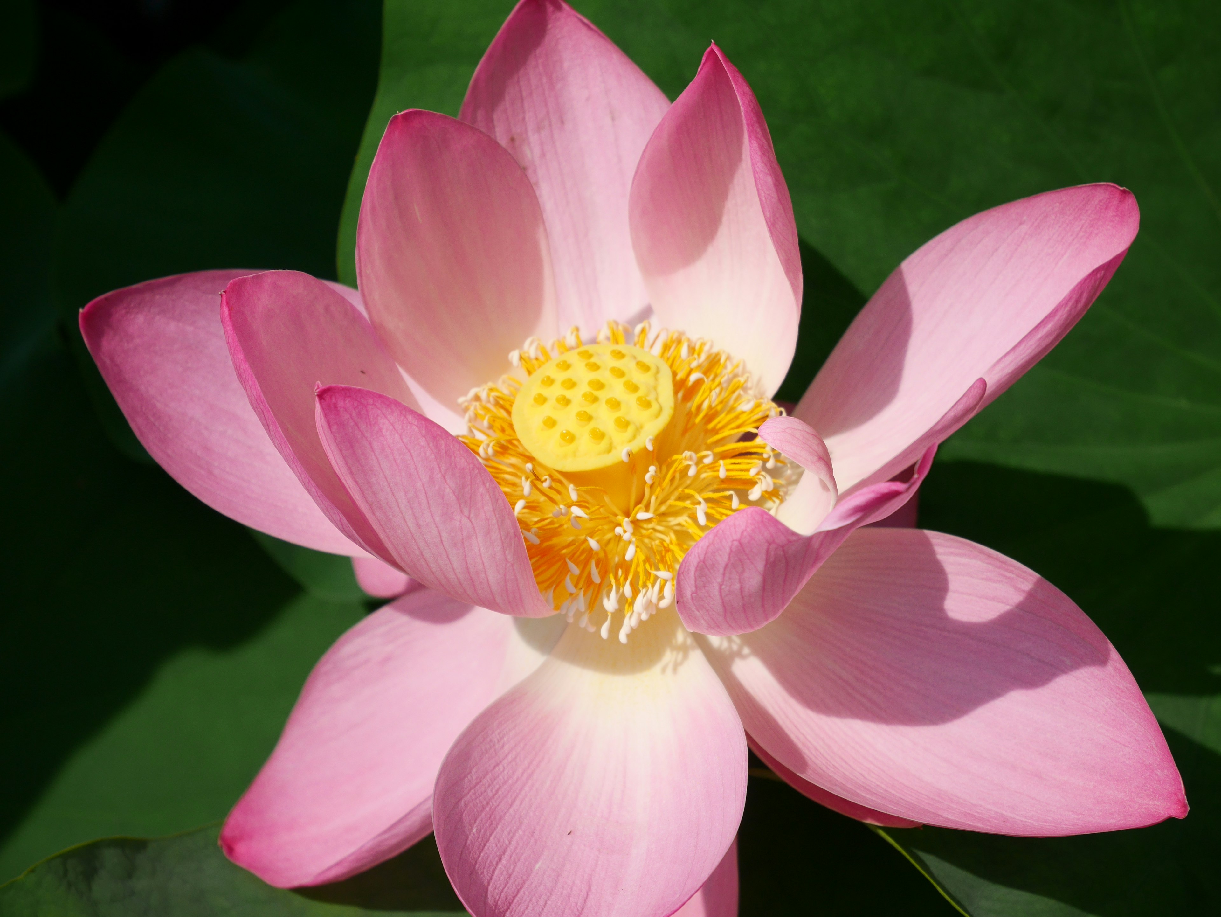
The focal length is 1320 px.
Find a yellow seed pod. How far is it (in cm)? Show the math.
Pixel: (595, 408)
Endpoints: (518, 436), (673, 378)
Span in the image = sqrt((673 - 518)^2 + (436 - 378)^2) = 165 px
True span ≈ 3.3 cm
Distance from the camera = focal length * true span / span in the image = 1320 * 3.3 / 165 = 26.4 cm
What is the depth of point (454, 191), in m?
0.26
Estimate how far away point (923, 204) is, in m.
0.29
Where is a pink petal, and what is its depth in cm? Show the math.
Pixel: (951, 694)
Endpoints: (709, 642), (1182, 785)
Span in the image = sqrt((1182 - 709)^2 + (785 - 642)^2) = 494 px
True span ≈ 8.6 cm
Distance from the camera = focal length * true span / span in the image = 1320 * 8.6 / 494 = 23.0 cm
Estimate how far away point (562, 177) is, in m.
0.28
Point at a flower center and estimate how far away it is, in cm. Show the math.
Pixel: (623, 462)
Endpoints: (533, 567), (723, 352)
Span in the image = sqrt((723 - 533)^2 + (567 - 352)^2) = 287 px
True span ≈ 5.7 cm
Distance from the camera = focal length * true span / span in the image = 1320 * 5.7 / 287 = 26.2 cm
